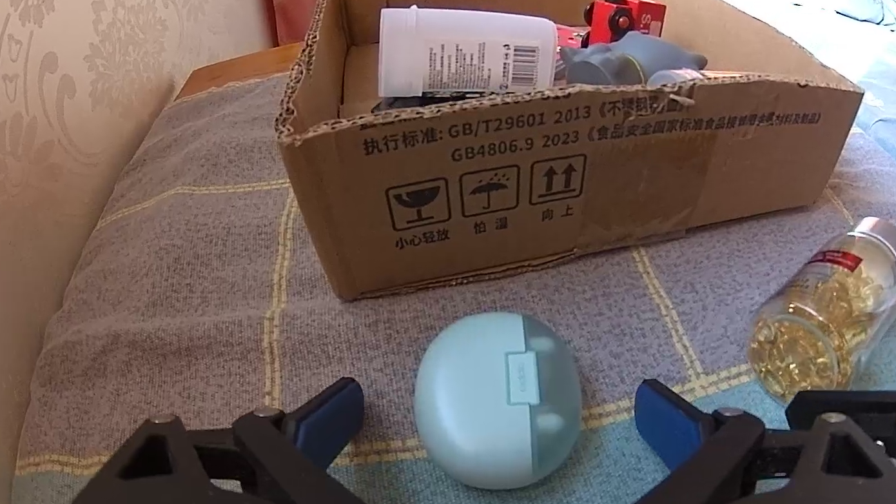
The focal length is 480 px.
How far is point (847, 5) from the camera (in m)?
1.044
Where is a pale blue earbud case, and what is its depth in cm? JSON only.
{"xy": [497, 395], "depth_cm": 13.5}
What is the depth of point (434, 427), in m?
0.132
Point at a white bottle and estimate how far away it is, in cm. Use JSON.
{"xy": [429, 51], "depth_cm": 19.6}
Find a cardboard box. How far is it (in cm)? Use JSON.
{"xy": [515, 182], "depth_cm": 15.9}
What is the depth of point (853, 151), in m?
0.278
